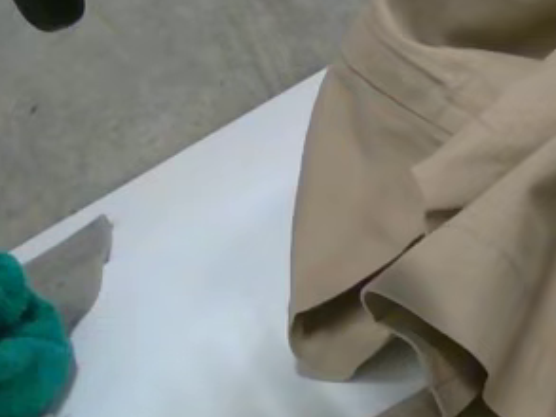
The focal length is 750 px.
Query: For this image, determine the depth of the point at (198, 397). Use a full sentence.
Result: From where the picture was taken, the point at (198, 397) is about 369 millimeters away.
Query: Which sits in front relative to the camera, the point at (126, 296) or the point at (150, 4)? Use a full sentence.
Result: The nearer to the camera, of the point at (126, 296) and the point at (150, 4), is the point at (126, 296).
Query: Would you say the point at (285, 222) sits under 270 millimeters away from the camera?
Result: No
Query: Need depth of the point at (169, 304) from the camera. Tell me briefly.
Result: The point at (169, 304) sits 457 millimeters from the camera.
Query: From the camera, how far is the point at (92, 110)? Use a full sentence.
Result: The range from the camera to the point at (92, 110) is 697 millimeters.
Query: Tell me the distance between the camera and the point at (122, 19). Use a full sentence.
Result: Looking through the camera, the point at (122, 19) is about 686 millimeters away.
